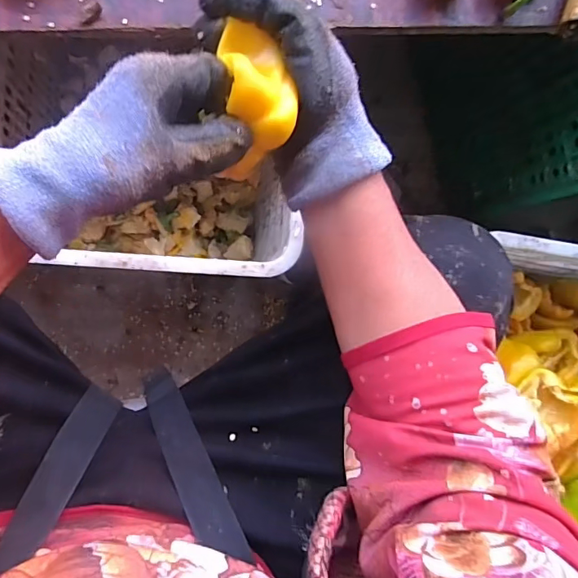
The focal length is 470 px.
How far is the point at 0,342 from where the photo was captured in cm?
32.8

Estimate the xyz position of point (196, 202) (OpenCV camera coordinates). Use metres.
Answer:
(-0.150, -0.137, 0.704)

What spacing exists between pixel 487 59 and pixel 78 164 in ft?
2.270

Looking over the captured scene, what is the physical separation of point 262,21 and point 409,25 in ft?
0.798

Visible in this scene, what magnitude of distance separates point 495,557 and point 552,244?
1.443 feet

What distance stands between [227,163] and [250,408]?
0.686ft

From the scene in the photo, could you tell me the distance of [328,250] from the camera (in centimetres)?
30.3

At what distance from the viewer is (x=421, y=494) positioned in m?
0.264

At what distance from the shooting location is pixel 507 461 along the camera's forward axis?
0.266 m

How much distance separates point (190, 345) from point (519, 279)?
1.653ft

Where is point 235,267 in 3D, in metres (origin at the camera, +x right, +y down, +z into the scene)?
(-0.063, -0.024, 0.497)

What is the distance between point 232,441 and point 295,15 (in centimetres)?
30.7

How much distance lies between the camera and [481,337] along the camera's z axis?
29.9 centimetres

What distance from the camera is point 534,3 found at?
1.566 feet

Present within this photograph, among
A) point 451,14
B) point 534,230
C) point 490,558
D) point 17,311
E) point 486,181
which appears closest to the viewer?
point 490,558

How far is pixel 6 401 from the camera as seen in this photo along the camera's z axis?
1.076 feet

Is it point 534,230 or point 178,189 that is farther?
point 534,230

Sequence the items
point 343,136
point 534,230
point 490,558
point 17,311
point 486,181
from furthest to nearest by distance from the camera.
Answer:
point 534,230 → point 486,181 → point 17,311 → point 343,136 → point 490,558

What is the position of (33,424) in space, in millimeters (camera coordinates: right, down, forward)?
(-201, 105, 341)

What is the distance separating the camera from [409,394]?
0.290 meters

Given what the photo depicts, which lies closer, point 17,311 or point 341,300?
point 341,300

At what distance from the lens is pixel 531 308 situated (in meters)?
0.738

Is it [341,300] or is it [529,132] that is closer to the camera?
[341,300]
